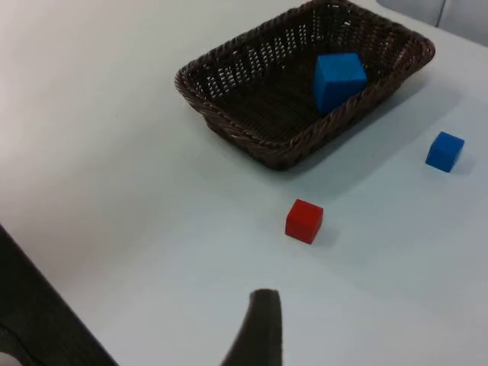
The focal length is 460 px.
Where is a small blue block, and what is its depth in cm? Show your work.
Location: (444, 151)
Edge pixels: (437, 168), (451, 135)
Apparent span = √((451 − 437)² + (168 − 135)²) = 36 px
True span ≈ 4.0 cm
Depth = focal length × true span / apparent span = 460 × 4.0 / 36 = 51.1 cm
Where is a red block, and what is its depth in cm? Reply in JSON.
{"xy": [304, 221], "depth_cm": 45.6}
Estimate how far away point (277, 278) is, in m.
0.448
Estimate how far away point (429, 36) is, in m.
0.728
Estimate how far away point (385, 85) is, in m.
0.546
